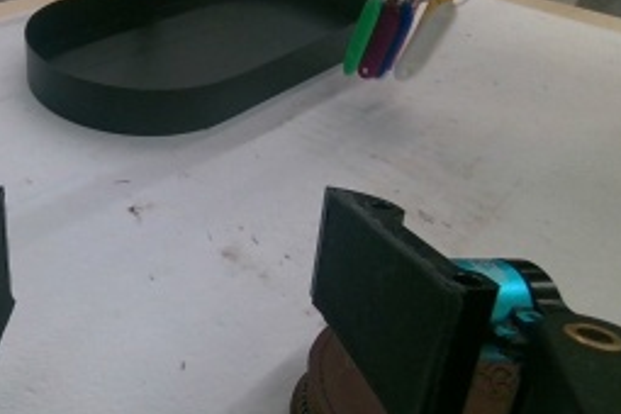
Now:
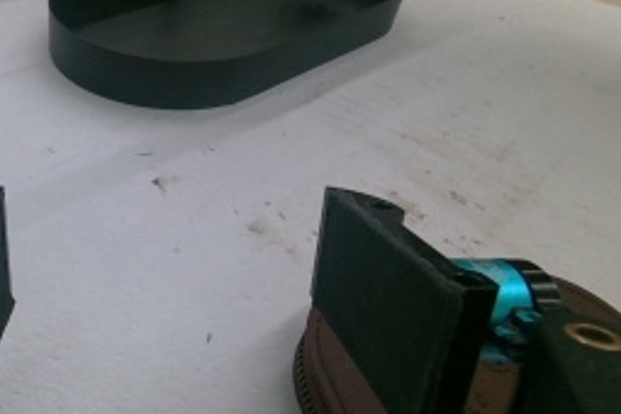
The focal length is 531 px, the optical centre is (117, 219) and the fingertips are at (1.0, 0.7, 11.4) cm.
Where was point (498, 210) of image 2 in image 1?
[463, 228]
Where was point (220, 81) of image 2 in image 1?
[195, 106]
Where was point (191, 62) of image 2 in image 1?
[164, 90]
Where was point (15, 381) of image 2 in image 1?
out of view
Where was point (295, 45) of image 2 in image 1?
[270, 67]
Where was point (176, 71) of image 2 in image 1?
[150, 99]
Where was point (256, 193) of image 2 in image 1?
[230, 218]
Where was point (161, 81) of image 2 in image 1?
[136, 109]
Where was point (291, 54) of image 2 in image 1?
[265, 77]
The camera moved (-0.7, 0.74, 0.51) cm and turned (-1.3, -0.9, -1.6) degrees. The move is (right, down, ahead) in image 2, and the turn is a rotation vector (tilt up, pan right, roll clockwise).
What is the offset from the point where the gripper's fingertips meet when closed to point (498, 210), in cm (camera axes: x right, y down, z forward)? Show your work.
Match in image 1: (463, 228)
Lens distortion: small
Corrected for the turn = (463, 228) rotated by (1.3, 0.9, 1.6) degrees = (475, 226)
Shift in x = 475 - 498 = -23 px
Pixels from centre = 475 - 117 = 358 px
Depth = (focal length * move right - pixels from centre * move ahead) / shift = (531 * (-0.7) - 358 * 0.51) / (-23) = (-371.7 - 182.58) / (-23) = -554.28 / (-23) = 24.1 cm
Right of the camera ≈ 17.5 cm
Down from the camera ≈ -0.4 cm
Offset = (right, down, depth) - fingertips = (17.5, -0.4, 24.1) - (1.0, 0.7, 11.4) = (16.5, -1.1, 12.7) cm
Between the fingers? no
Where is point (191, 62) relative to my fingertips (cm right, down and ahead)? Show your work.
Match in image 1: (164, 90)
Lens distortion: small
Corrected for the turn = (164, 90) rotated by (1.3, 0.9, 1.6) degrees = (176, 78)
Shift in y = 78 - 62 = 16 px
Pixels from centre = 78 - 219 = -141 px
Depth = (focal length * move down - pixels from centre * move ahead) / shift = (531 * 0.74 - (-141) * 0.51) / 16 = (392.94 - (-71.91)) / 16 = 464.85 / 16 = 29.1 cm
Right of the camera = (x - centre x) * depth / focal length = (191 - 117) * 29.1 / 531 = 4.1 cm
Down from the camera = (y - centre y) * depth / focal length = (62 - 219) * 29.1 / 531 = -8.6 cm
Offset = (right, down, depth) - fingertips = (4.1, -8.6, 29.1) - (1.0, 0.7, 11.4) = (3.1, -9.3, 17.7) cm
Between the fingers? no
